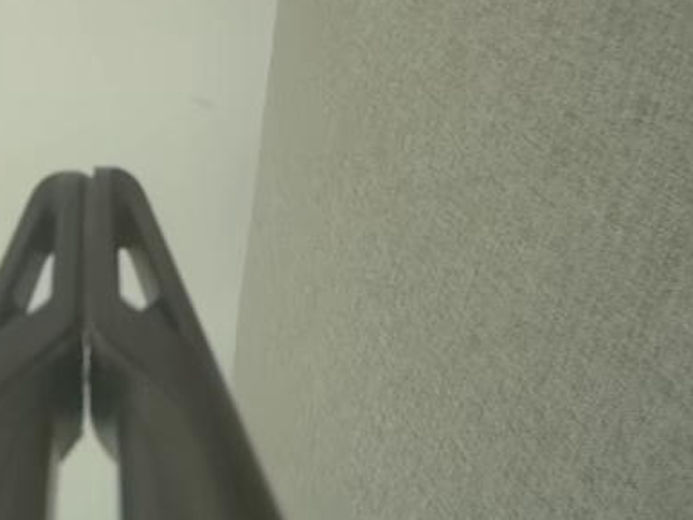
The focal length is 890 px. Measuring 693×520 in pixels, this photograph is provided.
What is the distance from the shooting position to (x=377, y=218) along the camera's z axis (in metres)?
0.332

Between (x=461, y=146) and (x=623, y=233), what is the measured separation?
0.073 m

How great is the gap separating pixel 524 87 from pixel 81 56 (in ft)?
1.364

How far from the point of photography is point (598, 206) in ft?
0.726

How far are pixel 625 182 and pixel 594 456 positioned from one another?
0.063 metres

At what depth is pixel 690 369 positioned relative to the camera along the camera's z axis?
199 mm

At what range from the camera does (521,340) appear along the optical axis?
0.249 metres

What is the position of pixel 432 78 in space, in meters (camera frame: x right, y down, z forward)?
(0.027, -0.059, 0.293)

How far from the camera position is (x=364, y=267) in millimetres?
342

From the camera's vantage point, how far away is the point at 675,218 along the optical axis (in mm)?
201

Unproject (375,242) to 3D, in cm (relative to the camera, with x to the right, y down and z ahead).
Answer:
(0.9, -0.7, 33.6)

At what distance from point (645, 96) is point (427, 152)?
0.097 meters

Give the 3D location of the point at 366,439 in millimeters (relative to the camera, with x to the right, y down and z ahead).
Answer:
(5, 65, 340)

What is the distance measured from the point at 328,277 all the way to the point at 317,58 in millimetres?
98

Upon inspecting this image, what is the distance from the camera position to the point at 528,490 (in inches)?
9.69

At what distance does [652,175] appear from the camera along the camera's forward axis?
8.16 inches

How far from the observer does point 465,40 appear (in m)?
0.276
